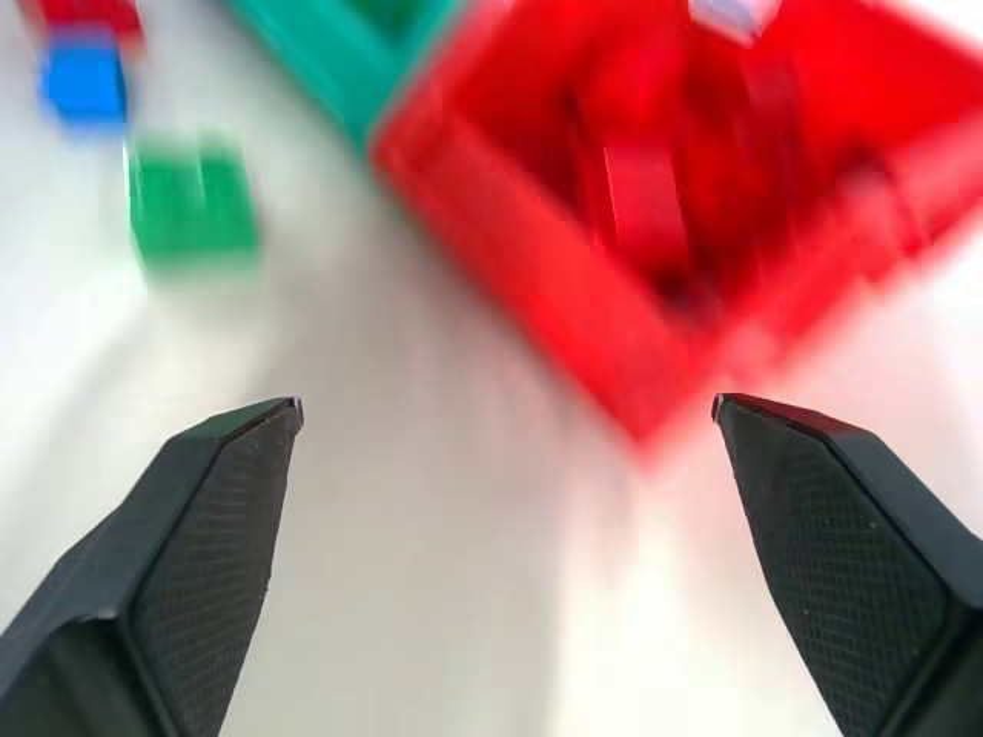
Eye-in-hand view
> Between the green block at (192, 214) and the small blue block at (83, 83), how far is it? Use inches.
I get 2.8 in.
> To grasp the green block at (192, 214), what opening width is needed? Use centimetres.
Roughly 3.2 cm.
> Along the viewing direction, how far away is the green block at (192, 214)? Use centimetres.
Its depth is about 16.8 cm.
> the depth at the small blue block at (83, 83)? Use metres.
Its depth is about 0.191 m.
